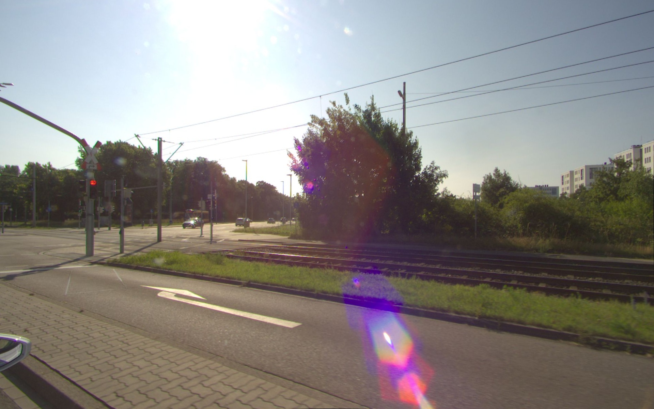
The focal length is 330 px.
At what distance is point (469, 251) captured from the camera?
18.2 m

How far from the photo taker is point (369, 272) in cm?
1074

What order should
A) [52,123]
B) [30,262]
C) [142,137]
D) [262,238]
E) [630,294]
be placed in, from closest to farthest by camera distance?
[630,294], [30,262], [52,123], [142,137], [262,238]

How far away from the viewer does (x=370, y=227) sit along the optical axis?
25977 mm

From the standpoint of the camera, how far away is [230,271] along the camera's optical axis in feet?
29.7

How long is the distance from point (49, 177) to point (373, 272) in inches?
3402

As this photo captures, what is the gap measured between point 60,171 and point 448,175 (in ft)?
271

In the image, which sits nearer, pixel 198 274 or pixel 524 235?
pixel 198 274

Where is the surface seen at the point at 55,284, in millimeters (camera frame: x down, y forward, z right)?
(1567, 7360, -5987)

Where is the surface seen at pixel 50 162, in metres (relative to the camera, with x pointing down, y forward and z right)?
(-10.22, 73.26, -60.75)

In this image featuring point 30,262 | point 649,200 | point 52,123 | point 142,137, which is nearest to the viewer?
point 30,262

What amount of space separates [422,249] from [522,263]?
20.9 feet

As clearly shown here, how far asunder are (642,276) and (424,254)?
24.8 ft

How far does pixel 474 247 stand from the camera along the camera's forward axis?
1960cm

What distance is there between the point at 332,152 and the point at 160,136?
494 inches

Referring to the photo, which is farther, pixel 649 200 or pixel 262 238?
pixel 262 238

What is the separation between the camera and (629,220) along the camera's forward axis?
1836cm

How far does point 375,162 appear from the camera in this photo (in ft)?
79.2

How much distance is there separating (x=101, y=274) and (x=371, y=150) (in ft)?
58.0

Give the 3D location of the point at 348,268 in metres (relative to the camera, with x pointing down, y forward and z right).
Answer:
(1.86, 11.22, 0.72)

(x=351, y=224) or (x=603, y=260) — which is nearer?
(x=603, y=260)

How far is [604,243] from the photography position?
16959 mm

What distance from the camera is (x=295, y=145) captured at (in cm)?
2899
